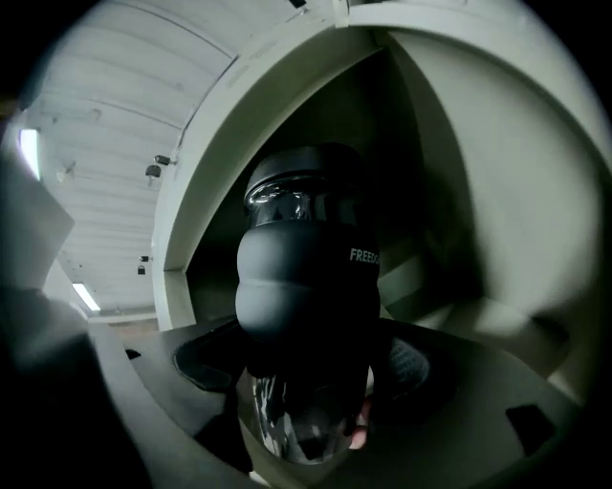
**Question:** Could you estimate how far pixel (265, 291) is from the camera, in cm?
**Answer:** Depth: 8.5 centimeters.

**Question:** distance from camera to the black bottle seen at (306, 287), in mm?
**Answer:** Depth: 81 millimeters.

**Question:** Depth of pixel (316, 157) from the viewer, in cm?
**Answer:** Close to 9.0 centimeters.

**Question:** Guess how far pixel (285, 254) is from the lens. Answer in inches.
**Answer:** That's 3.2 inches.

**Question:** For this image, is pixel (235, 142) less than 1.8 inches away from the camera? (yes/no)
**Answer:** no

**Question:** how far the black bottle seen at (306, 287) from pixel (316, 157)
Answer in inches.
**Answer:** That's roughly 3.4 inches.

